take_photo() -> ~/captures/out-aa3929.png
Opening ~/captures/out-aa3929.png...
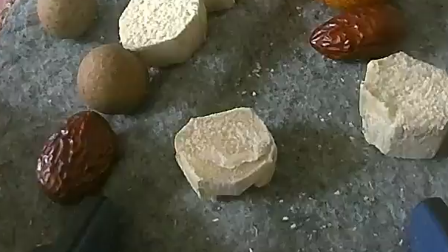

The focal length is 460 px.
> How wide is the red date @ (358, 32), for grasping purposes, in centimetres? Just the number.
1.8
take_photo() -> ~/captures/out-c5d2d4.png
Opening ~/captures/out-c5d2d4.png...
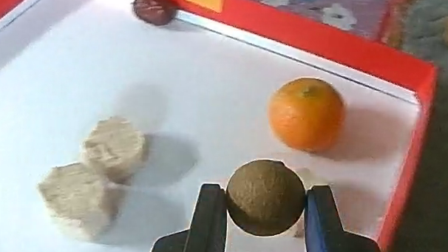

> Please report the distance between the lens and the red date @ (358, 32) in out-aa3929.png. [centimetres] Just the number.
14.8
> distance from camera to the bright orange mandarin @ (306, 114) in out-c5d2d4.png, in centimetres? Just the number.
19.4
